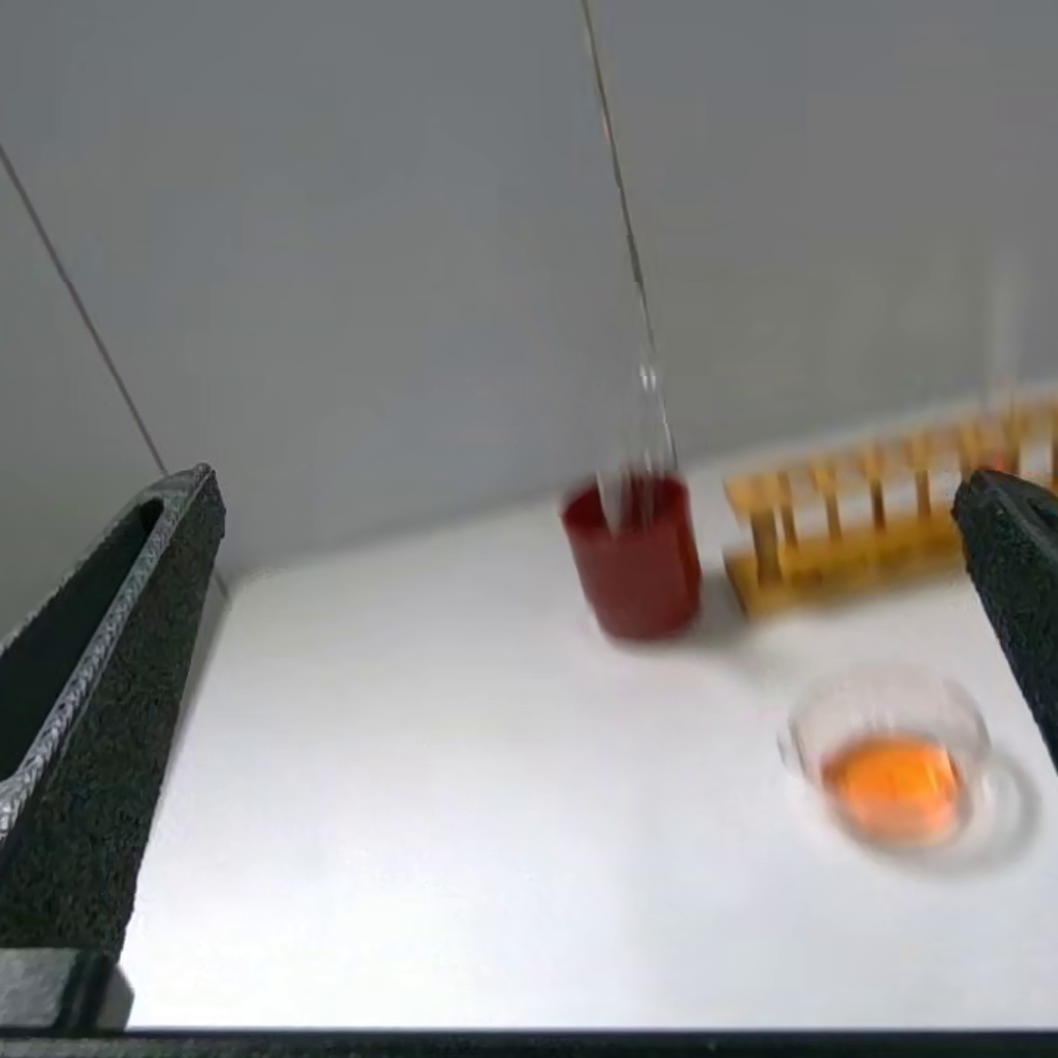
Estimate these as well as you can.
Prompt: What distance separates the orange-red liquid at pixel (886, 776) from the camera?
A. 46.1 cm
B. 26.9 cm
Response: A

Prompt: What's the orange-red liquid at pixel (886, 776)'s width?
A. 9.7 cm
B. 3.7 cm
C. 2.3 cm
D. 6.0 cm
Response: D

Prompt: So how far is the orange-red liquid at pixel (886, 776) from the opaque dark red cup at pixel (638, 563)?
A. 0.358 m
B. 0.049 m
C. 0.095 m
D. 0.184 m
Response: D

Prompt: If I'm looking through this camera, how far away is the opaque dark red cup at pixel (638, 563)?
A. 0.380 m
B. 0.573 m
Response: B

